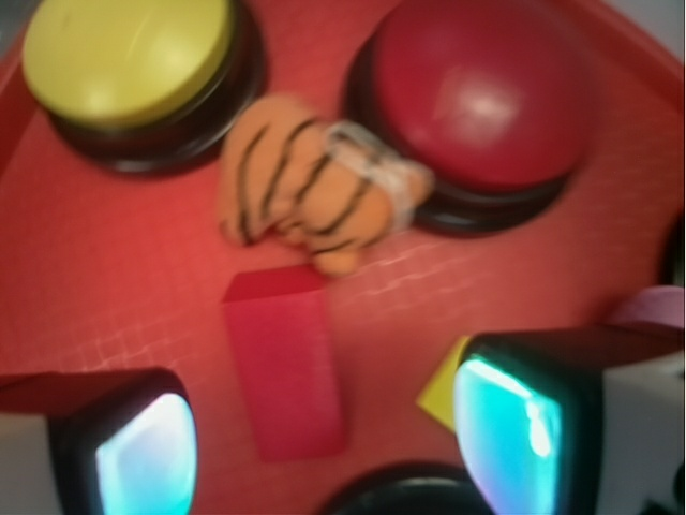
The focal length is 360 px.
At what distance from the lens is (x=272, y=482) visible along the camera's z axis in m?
0.115

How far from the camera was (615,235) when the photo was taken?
125 mm

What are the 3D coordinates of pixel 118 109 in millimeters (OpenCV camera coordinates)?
(-60, -44, 98)

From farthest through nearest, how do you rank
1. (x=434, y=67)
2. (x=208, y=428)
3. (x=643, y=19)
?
(x=643, y=19) → (x=208, y=428) → (x=434, y=67)

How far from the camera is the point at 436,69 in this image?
0.315 feet

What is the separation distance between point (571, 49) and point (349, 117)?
0.235ft

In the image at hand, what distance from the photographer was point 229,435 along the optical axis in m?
0.117

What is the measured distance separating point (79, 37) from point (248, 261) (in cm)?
8.5

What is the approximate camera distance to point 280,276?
0.371ft

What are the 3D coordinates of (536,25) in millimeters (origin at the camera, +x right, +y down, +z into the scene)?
(64, -72, 99)

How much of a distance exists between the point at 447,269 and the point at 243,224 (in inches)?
2.76

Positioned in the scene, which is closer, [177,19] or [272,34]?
[177,19]

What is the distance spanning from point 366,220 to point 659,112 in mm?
148

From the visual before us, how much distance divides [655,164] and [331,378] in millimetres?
153

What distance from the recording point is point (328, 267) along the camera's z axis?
0.347 ft

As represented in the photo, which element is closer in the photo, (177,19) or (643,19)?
(177,19)

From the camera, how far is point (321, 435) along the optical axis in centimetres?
10.9

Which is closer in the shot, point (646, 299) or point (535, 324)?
point (646, 299)

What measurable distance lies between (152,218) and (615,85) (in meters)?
0.192

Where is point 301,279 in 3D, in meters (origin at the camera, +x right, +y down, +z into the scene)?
(-0.007, 0.005, 0.108)

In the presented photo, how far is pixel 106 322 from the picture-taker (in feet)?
0.397

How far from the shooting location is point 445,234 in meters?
0.123

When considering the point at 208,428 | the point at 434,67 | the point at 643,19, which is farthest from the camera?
the point at 643,19
